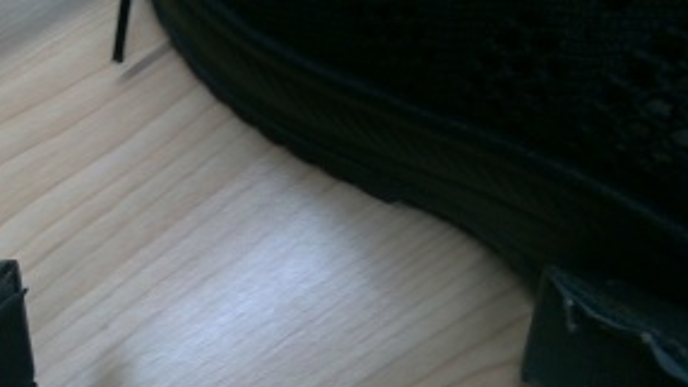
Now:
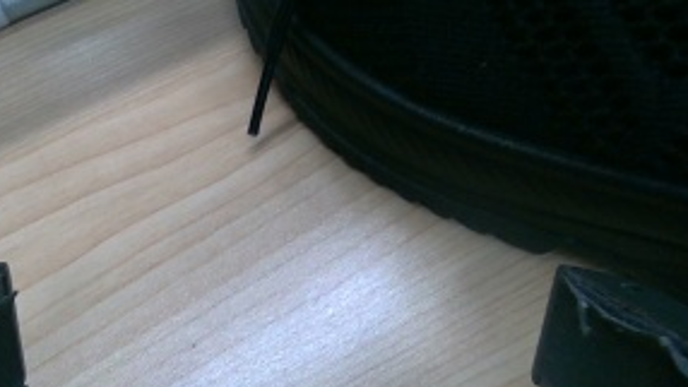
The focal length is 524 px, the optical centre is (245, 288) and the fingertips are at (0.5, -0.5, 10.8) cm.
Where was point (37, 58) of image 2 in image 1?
out of view
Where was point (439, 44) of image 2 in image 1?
out of view
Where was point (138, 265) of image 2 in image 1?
[41, 246]
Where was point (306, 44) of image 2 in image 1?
out of view
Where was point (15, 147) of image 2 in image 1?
out of view
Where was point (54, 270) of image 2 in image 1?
out of view
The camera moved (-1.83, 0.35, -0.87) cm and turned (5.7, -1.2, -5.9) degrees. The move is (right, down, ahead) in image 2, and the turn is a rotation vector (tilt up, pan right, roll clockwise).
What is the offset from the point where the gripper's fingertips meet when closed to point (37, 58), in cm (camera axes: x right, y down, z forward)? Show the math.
Same point in image 1: out of view, so can't triangulate
Estimated depth ≈ 17.7 cm
Right of the camera ≈ -7.1 cm
Down from the camera ≈ -7.9 cm
From the fingertips = (right, down, depth) - fingertips = (-7.1, -7.9, 17.7) - (0.5, -0.5, 10.8) = (-7.6, -7.4, 6.9) cm
If I closed now, would that point be between the fingertips? no
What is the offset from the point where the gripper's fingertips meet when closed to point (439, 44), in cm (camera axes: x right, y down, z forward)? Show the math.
Same point in image 1: out of view, so can't triangulate
Estimated depth ≈ 11.2 cm
Right of the camera = (x - centre x) × depth / focal length = (439 - 245) × 11.2 / 524 = 4.1 cm
Down from the camera = (y - centre y) × depth / focal length = (44 - 288) × 11.2 / 524 = -5.2 cm
From the fingertips = (right, down, depth) - fingertips = (4.1, -5.2, 11.2) - (0.5, -0.5, 10.8) = (3.6, -4.7, 0.4) cm
If I closed now, would that point be between the fingertips? no
